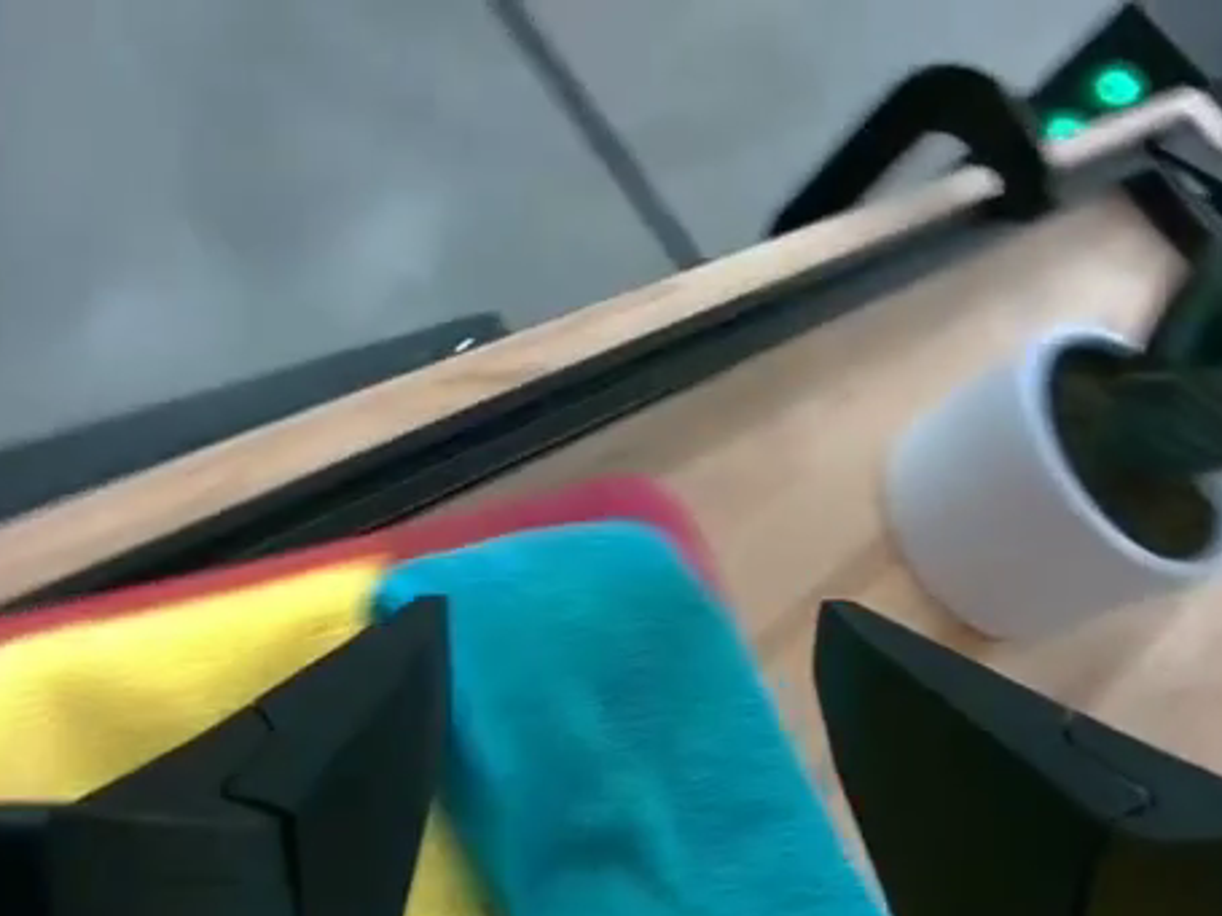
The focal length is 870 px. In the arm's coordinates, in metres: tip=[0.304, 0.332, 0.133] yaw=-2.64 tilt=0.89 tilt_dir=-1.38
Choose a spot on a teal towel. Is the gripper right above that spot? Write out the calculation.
Teal towel: pixel (629, 705)
Where the gripper would land: (492, 753)
Error right in the image ≈ 0.030 m
Error up in the image ≈ 0.012 m
Image right, in the arm's axes = (cos(yaw), sin(yaw)) = (cos(-2.64), sin(-2.64)) = (-0.877, -0.481)
Image up, in the arm's axes = (-sin(yaw), cos(yaw)) = (0.481, -0.877)
Move = error right × image right + error up × image up = 0.030 × (-0.877, -0.481) + 0.012 × (0.481, -0.877) = (-0.021, -0.025) m
Goal = tip + move = (0.304, 0.332) + (-0.021, -0.025) = (0.283, 0.307) m
Length of the move = √((-0.021)² + (-0.025)²) = 0.033 m
Lined up (within 0.02 m)? 0.033 ≥ 0.02, so no
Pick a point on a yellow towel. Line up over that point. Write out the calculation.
Yellow towel: pixel (81, 723)
Where the gripper would land: (492, 753)
Error right in the image ≈ -0.074 m
Error up in the image ≈ 0.001 m
Image right, in the arm's axes = (cos(yaw), sin(yaw)) = (cos(-2.64), sin(-2.64)) = (-0.877, -0.481)
Image up, in the arm's axes = (-sin(yaw), cos(yaw)) = (0.481, -0.877)
Move = error right × image right + error up × image up = -0.074 × (-0.877, -0.481) + 0.001 × (0.481, -0.877) = (0.065, 0.035) m
Goal = tip + move = (0.304, 0.332) + (0.065, 0.035) = (0.369, 0.367) m
Length of the move = √(0.065² + 0.035²) = 0.074 m
Lined up before the move (within 0.02 m)? 0.074 ≥ 0.02, so no
